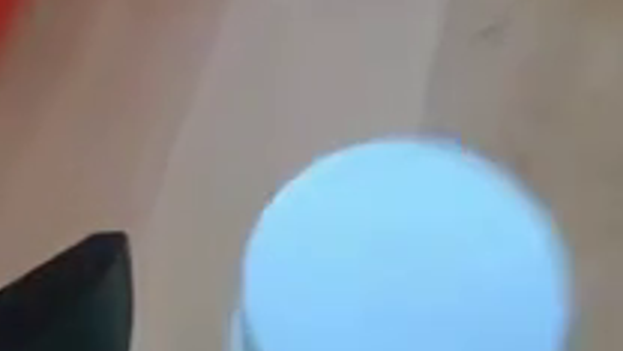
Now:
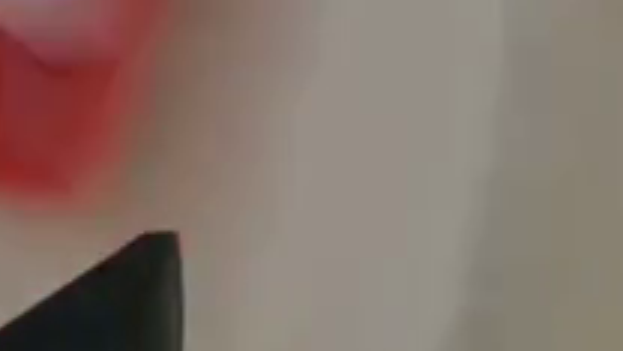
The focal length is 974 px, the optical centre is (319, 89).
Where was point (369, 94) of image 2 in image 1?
[304, 37]
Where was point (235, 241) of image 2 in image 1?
[140, 172]
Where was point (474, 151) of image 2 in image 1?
[417, 95]
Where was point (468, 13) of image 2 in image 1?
out of view
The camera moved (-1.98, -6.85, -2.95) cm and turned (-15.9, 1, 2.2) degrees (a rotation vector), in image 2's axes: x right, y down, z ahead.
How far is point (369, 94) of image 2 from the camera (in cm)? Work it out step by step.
Same point in image 1: (304, 37)
Lens distortion: small
With the camera's turn undone = (304, 37) rotated by (15.9, -1, -2.2) degrees = (278, -245)
Shift in y = -245 - 94 = -339 px
Pixels from centre = -245 - 89 = -334 px
Depth = (focal length * move down - pixels from centre * move ahead) / shift = (974 * (-6.85) - (-334) * (-2.95)) / (-339) = (-6671.9 - 985.3) / (-339) = -7657.2 / (-339) = 22.6 cm
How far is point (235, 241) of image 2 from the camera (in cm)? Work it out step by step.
Same point in image 1: (140, 172)
Lens distortion: small
With the camera's turn undone = (140, 172) rotated by (15.9, -1, -2.2) degrees = (118, -94)
Shift in y = -94 - 241 = -335 px
Pixels from centre = -94 - 89 = -183 px
Depth = (focal length * move down - pixels from centre * move ahead) / shift = (974 * (-6.85) - (-183) * (-2.95)) / (-335) = (-6671.9 - 539.85) / (-335) = -7211.75 / (-335) = 21.5 cm
